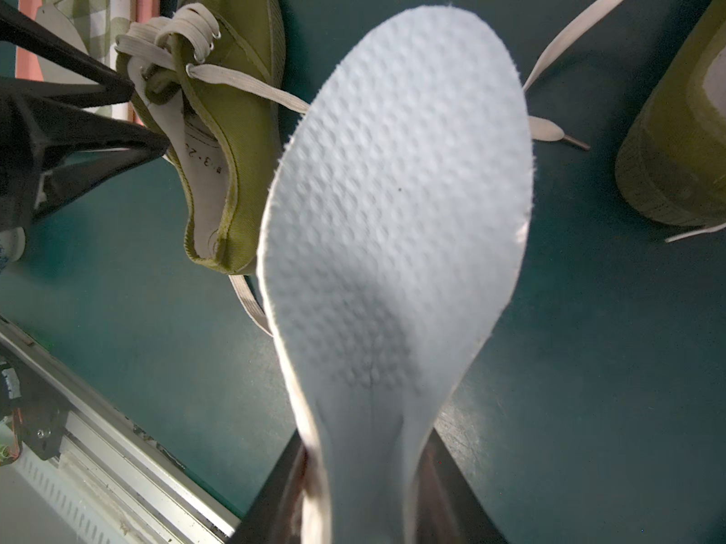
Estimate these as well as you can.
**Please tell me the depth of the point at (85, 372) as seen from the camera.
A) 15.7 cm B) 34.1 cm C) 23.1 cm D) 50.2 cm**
B)

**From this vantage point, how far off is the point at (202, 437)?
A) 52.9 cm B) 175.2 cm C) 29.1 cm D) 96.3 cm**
C)

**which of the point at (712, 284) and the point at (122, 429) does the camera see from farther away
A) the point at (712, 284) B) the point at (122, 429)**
B)

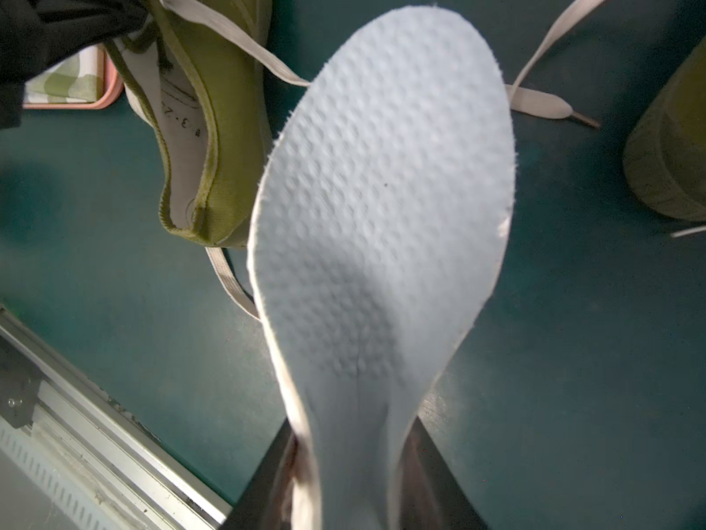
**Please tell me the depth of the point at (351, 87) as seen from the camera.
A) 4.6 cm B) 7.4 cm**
B)

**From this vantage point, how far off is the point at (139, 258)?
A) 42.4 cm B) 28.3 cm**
B)

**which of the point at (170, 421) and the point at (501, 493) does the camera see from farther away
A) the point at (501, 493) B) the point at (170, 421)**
B)

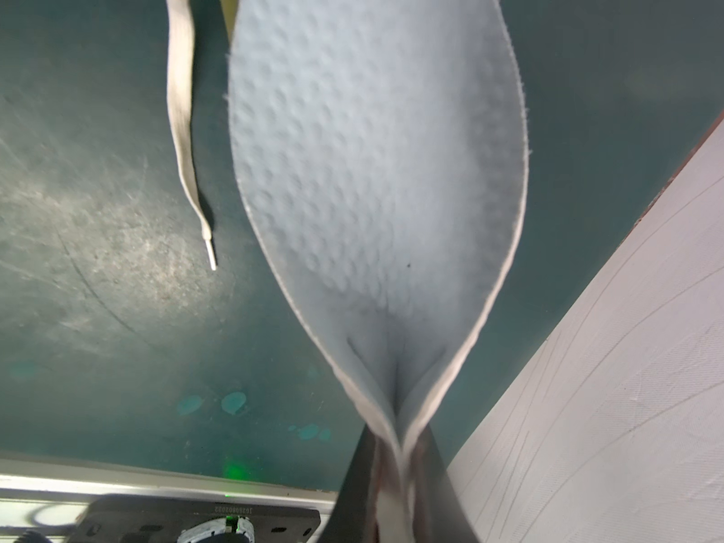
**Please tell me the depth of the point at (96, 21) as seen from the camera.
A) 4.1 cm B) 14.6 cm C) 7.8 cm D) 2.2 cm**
B)

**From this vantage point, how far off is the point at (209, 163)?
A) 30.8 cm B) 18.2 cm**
B)

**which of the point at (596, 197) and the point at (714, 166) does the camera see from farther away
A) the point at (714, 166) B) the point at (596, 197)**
A)

